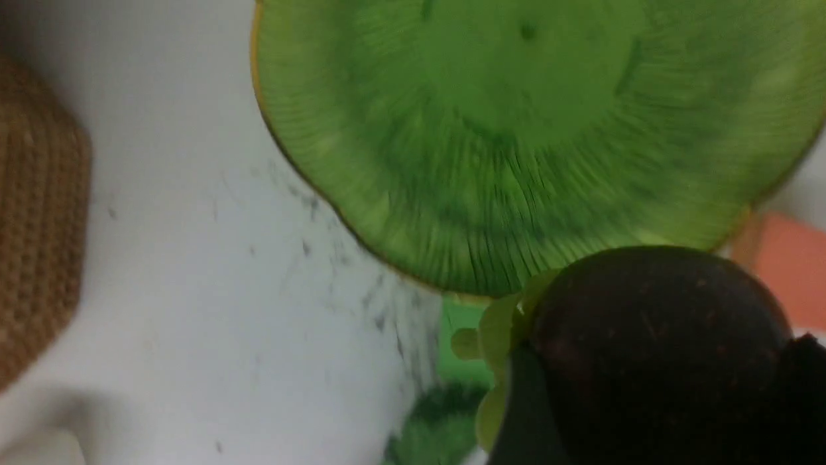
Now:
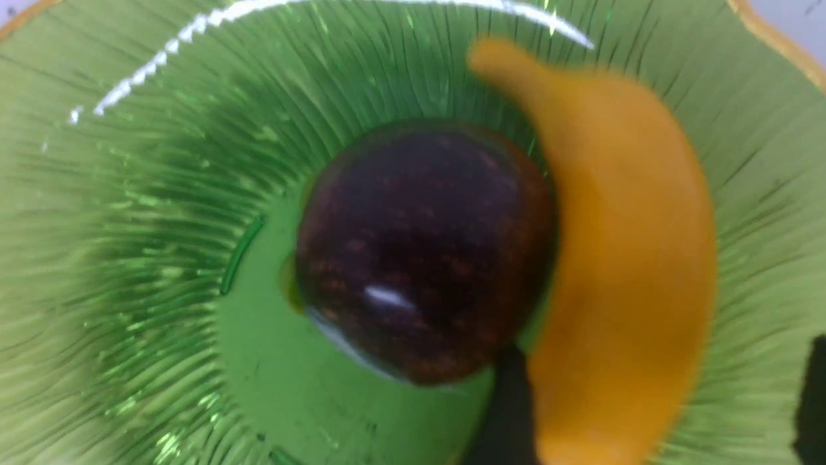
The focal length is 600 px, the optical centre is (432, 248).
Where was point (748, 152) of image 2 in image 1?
out of view
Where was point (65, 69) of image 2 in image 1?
out of view
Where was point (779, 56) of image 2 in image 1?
out of view
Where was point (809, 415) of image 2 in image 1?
on the gripper
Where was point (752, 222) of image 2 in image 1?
out of view
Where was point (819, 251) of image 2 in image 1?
out of view
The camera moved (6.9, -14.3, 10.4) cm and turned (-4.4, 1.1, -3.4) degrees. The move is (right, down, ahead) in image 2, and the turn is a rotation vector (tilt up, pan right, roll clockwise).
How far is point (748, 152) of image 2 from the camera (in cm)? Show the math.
Match in image 1: out of view, so can't triangulate
Estimated depth ≈ 14.7 cm
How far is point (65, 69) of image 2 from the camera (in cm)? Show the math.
Match in image 1: out of view, so can't triangulate
Estimated depth ≈ 16.5 cm
